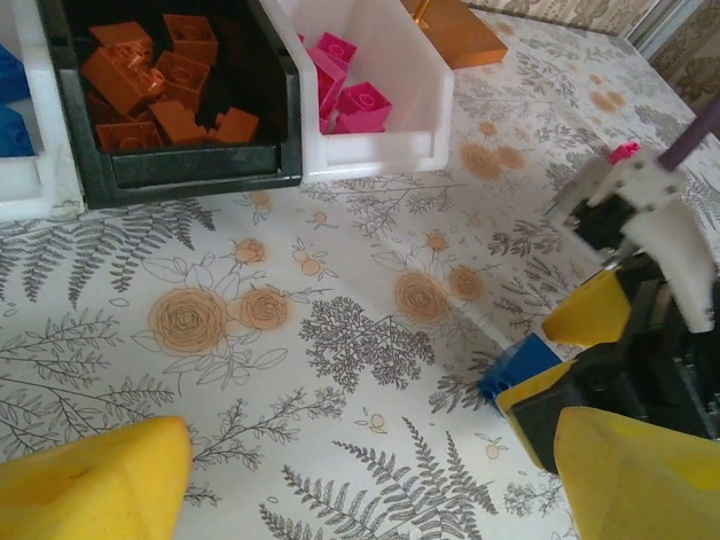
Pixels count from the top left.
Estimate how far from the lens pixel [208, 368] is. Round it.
Somewhere near 23 cm.
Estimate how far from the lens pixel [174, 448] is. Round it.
Somewhere near 9 cm.
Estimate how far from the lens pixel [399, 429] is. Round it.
Somewhere near 25 cm.
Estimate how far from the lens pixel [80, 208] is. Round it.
Somewhere near 22 cm.
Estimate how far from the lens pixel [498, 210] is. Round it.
Somewhere near 38 cm.
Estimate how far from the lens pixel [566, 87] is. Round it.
Somewhere near 56 cm.
